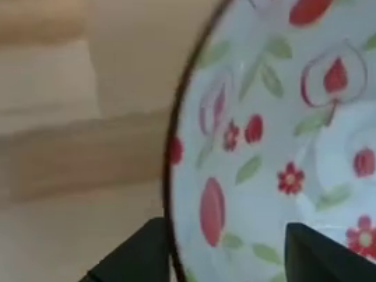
Is the spot at pixel x=2, y=176 farther from the camera than the spot at pixel x=288, y=251?
Yes.
Is distance camera to the spot at pixel x=94, y=166 smaller than 8.6 inches?
Yes.
Could you work out the distance between the spot at pixel x=94, y=166 and the spot at pixel x=122, y=264 (inches)?
2.4 inches.
What depth would a depth sensor at the camera report for the spot at pixel x=60, y=120 (inches)?
5.3 inches.
Compute the depth of the spot at pixel x=361, y=23 in camera coordinates. Report lengths in inches.
4.7 inches.
what is distance of the spot at pixel x=303, y=41 to the camera
Report lengths in inches.
4.5 inches.
Give me the range from the camera to the spot at pixel x=122, y=264. Report lengths in inches.
3.1 inches.
